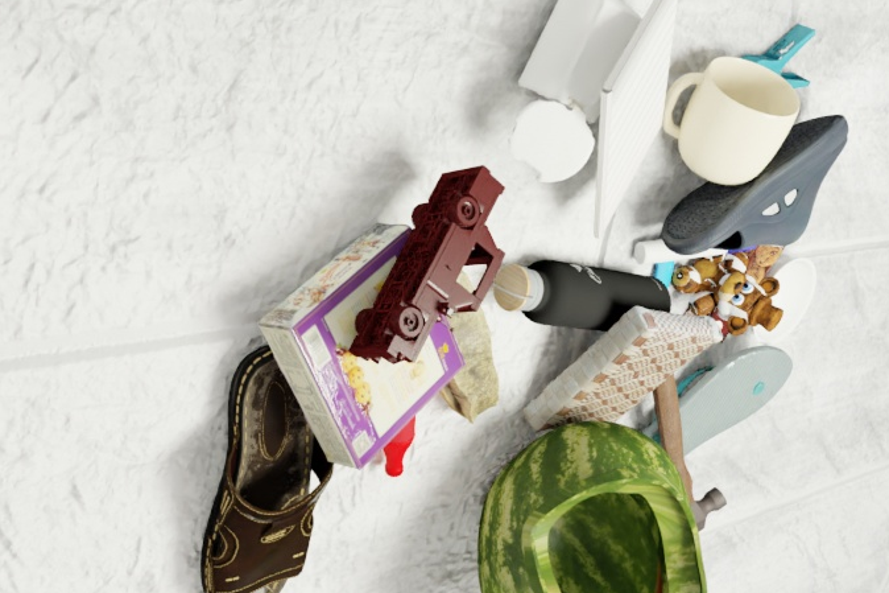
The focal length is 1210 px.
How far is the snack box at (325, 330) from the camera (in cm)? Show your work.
Edge pixels: (325, 265), (408, 423)
Actual size parallel to the image plane ≈ 14.4 cm
Size in pixels = √((408 - 325)² + (423 - 265)²) = 178 px
Depth = focal length · actual size / size in pixels = 1210 · 14.4 / 178 = 97.9 cm
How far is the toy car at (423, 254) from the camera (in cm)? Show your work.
Edge pixels: (486, 168), (382, 361)
Actual size parallel to the image plane ≈ 17.1 cm
Size in pixels = √((486 - 382)² + (361 - 168)²) = 219 px
Depth = focal length · actual size / size in pixels = 1210 · 17.1 / 219 = 94.5 cm
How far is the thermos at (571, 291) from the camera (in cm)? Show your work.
Edge pixels: (493, 284), (670, 309)
Actual size parallel to the image plane ≈ 17.1 cm
Size in pixels = √((670 - 493)² + (309 - 284)²) = 179 px
Depth = focal length · actual size / size in pixels = 1210 · 17.1 / 179 = 115.6 cm
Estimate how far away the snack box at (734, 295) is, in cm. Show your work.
Edge pixels: (672, 286), (780, 286)
Actual size parallel to the image plane ≈ 12.0 cm
Size in pixels = 780 - 672 = 108 px
Depth = focal length · actual size / size in pixels = 1210 · 12.0 / 108 = 134.4 cm
